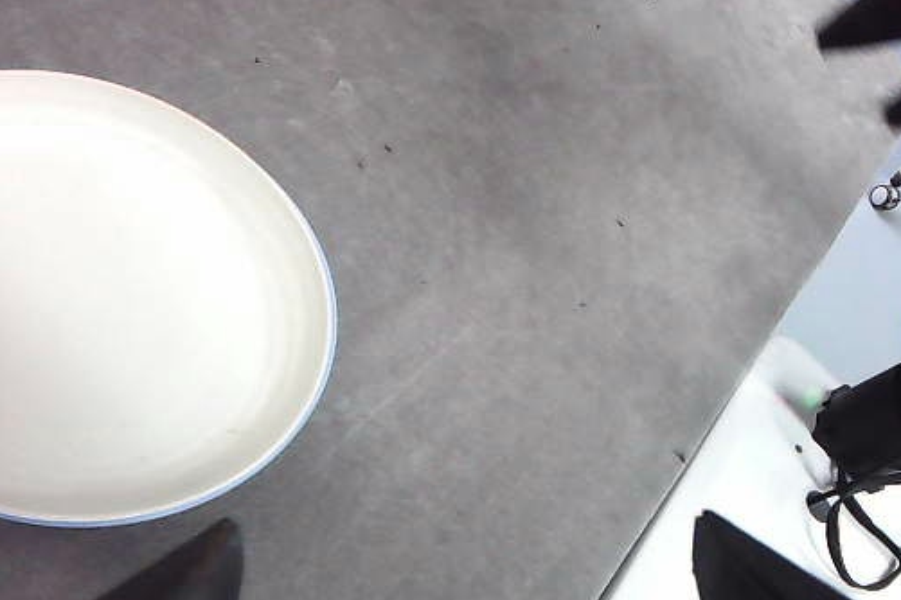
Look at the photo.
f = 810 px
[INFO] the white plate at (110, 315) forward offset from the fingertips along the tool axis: 0.22 m
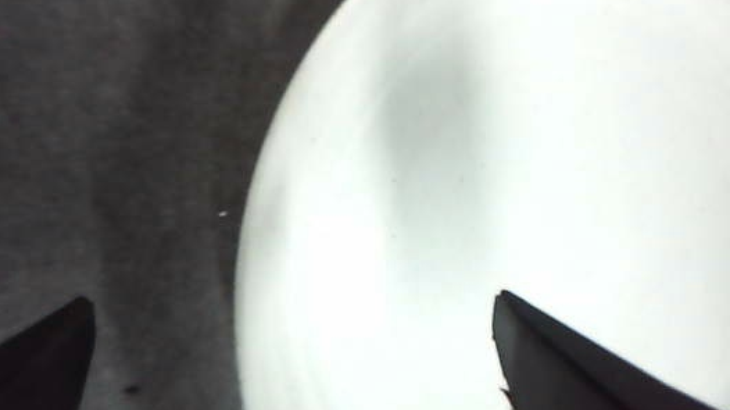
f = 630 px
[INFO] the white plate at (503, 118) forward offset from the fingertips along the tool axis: 0.06 m
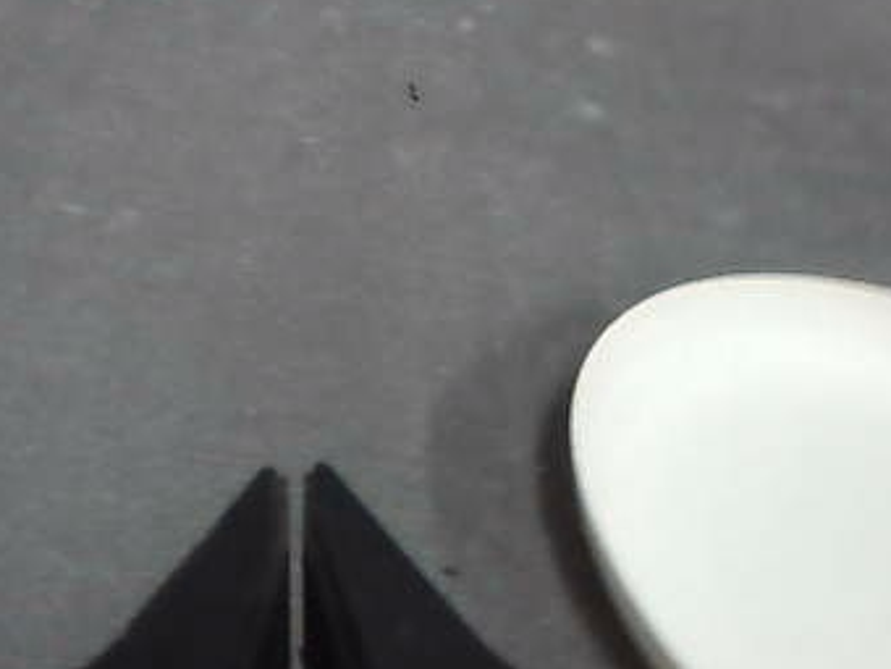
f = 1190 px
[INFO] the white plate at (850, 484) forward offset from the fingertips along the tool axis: 0.17 m
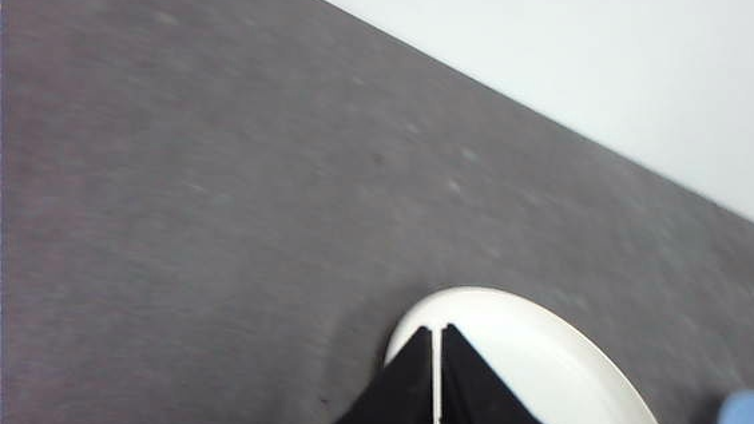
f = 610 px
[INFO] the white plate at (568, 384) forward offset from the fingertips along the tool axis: 0.24 m
